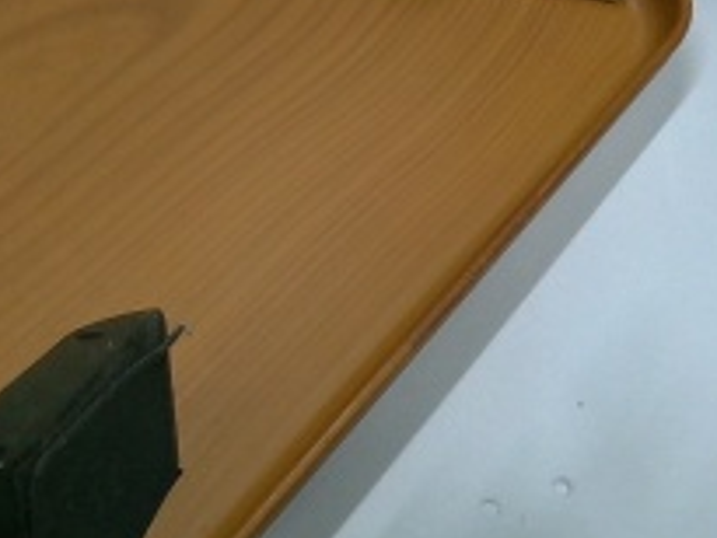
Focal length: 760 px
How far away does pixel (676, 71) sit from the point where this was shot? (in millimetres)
208 mm
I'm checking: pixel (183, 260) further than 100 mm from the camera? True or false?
true
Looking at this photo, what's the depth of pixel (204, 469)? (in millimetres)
144 mm
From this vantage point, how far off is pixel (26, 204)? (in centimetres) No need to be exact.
18 cm
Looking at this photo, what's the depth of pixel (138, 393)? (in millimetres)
86 mm
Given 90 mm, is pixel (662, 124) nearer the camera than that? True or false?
false
